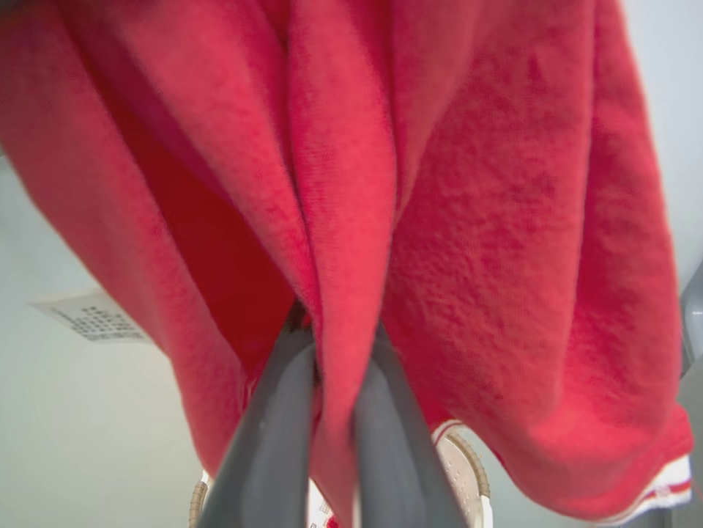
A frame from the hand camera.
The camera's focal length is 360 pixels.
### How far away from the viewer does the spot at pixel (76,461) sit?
Estimated at 57.3 cm.

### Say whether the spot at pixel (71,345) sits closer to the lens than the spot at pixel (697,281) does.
No

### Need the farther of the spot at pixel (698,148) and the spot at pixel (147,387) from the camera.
The more distant is the spot at pixel (147,387).

